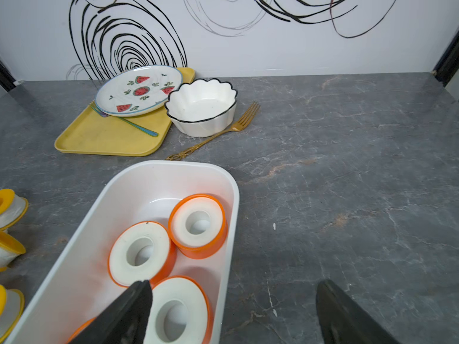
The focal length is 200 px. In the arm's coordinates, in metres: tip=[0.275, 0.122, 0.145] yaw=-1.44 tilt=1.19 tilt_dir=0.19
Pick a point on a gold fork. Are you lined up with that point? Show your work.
Gold fork: pixel (241, 123)
Where the gripper would land if lowered straight down: (250, 328)
Error right in the image ≈ -0.003 m
Error up in the image ≈ 0.305 m
Image right, in the arm's axes = (cos(yaw), sin(yaw)) = (cos(-1.44), sin(-1.44)) = (0.130, -0.991)
Image up, in the arm's axes = (-sin(yaw), cos(yaw)) = (0.991, 0.130)
Move = error right × image right + error up × image up = -0.003 × (0.130, -0.991) + 0.305 × (0.991, 0.130) = (0.302, 0.043) m
Goal = tip + move = (0.275, 0.122) + (0.302, 0.043) = (0.577, 0.165) m
Distance to move = √(0.302² + 0.043²) = 0.305 m
Lined up (within 0.02 m)? 0.305 ≥ 0.02, so no
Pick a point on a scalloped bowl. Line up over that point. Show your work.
Scalloped bowl: pixel (200, 105)
Where the gripper would land if lowered straight down: (250, 328)
Error right in the image ≈ -0.090 m
Error up in the image ≈ 0.363 m
Image right, in the arm's axes = (cos(yaw), sin(yaw)) = (cos(-1.44), sin(-1.44)) = (0.130, -0.991)
Image up, in the arm's axes = (-sin(yaw), cos(yaw)) = (0.991, 0.130)
Move = error right × image right + error up × image up = -0.090 × (0.130, -0.991) + 0.363 × (0.991, 0.130) = (0.348, 0.136) m
Goal = tip + move = (0.275, 0.122) + (0.348, 0.136) = (0.623, 0.258) m
Distance to move = √(0.348² + 0.136²) = 0.374 m
Lined up already (within 0.02 m)? 0.374 ≥ 0.02, so no
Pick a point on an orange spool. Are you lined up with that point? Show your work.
Orange spool: pixel (202, 252)
Where the gripper would land if lowered straight down: (250, 328)
Error right in the image ≈ -0.051 m
Error up in the image ≈ 0.064 m
Image right, in the arm's axes = (cos(yaw), sin(yaw)) = (cos(-1.44), sin(-1.44)) = (0.130, -0.991)
Image up, in the arm's axes = (-sin(yaw), cos(yaw)) = (0.991, 0.130)
Move = error right × image right + error up × image up = -0.051 × (0.130, -0.991) + 0.064 × (0.991, 0.130) = (0.057, 0.059) m
Goal = tip + move = (0.275, 0.122) + (0.057, 0.059) = (0.332, 0.181) m
Distance to move = √(0.057² + 0.059²) = 0.082 m
Lined up (within 0.02 m)? 0.082 ≥ 0.02, so no
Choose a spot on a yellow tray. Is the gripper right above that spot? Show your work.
Yellow tray: pixel (95, 135)
Where the gripper would land if lowered straight down: (250, 328)
Error right in the image ≈ -0.306 m
Error up in the image ≈ 0.304 m
Image right, in the arm's axes = (cos(yaw), sin(yaw)) = (cos(-1.44), sin(-1.44)) = (0.130, -0.991)
Image up, in the arm's axes = (-sin(yaw), cos(yaw)) = (0.991, 0.130)
Move = error right × image right + error up × image up = -0.306 × (0.130, -0.991) + 0.304 × (0.991, 0.130) = (0.261, 0.343) m
Goal = tip + move = (0.275, 0.122) + (0.261, 0.343) = (0.536, 0.465) m
Distance to move = √(0.261² + 0.343²) = 0.431 m
Lined up (within 0.02 m)? 0.431 ≥ 0.02, so no
